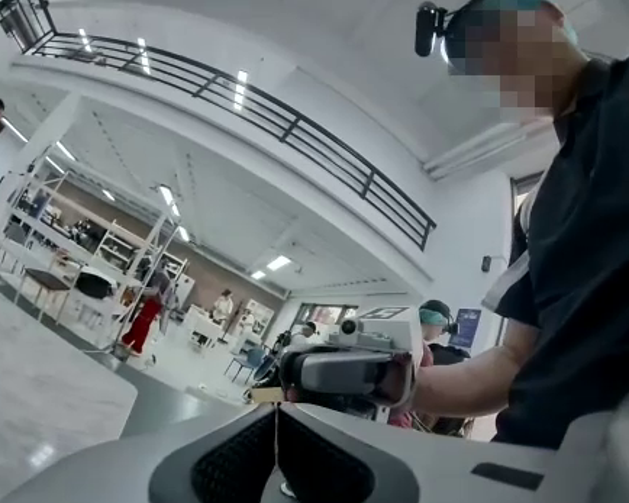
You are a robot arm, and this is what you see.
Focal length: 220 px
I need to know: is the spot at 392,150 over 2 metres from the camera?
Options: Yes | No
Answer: Yes
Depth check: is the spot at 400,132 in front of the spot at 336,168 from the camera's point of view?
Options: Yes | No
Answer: No
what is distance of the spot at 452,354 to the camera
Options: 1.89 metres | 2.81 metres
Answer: 1.89 metres
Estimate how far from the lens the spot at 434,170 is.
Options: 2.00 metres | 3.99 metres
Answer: 3.99 metres
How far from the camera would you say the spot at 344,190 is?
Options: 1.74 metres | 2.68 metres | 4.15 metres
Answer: 2.68 metres
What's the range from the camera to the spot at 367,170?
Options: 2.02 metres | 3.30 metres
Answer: 3.30 metres
